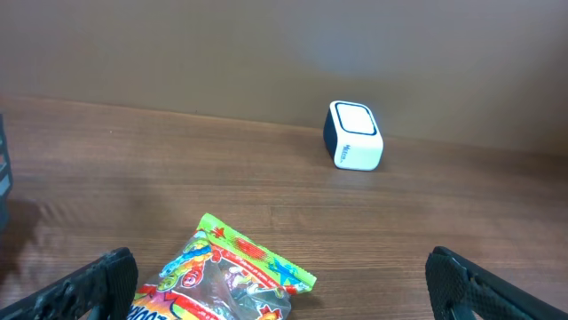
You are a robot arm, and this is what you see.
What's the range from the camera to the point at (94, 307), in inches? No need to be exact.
3 inches.
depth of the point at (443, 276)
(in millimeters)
86 millimeters.
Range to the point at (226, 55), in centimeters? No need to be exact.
56 centimeters.
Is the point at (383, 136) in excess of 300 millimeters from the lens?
Yep.
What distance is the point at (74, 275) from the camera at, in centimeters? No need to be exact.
7 centimeters.
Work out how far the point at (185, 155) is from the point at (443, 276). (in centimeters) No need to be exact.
44 centimeters.
